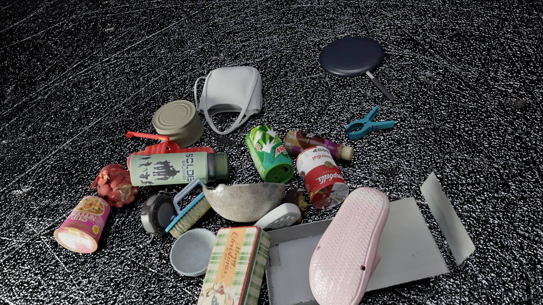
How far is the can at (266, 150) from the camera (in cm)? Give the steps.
Opposite edges: (255, 127), (284, 183)
Real size ≈ 15.5 cm
Apparent size = √((284 - 255)² + (183 - 127)²) = 63 px
Focal length ≈ 390 px
Depth = focal length · real size / apparent size = 390 · 15.5 / 63 = 96.0 cm
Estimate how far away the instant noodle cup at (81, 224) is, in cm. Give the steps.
Opposite edges: (107, 202), (67, 249)
Real size ≈ 14.4 cm
Apparent size = √((107 - 67)² + (249 - 202)²) = 62 px
Depth = focal length · real size / apparent size = 390 · 14.4 / 62 = 90.6 cm
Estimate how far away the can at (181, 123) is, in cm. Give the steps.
Opposite edges: (167, 103), (189, 146)
Real size ≈ 13.7 cm
Apparent size = √((189 - 167)² + (146 - 103)²) = 48 px
Depth = focal length · real size / apparent size = 390 · 13.7 / 48 = 111.3 cm
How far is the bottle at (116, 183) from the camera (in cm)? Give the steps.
Opposite edges: (99, 172), (134, 199)
Real size ≈ 11.0 cm
Apparent size = √((134 - 99)² + (199 - 172)²) = 44 px
Depth = focal length · real size / apparent size = 390 · 11.0 / 44 = 97.5 cm
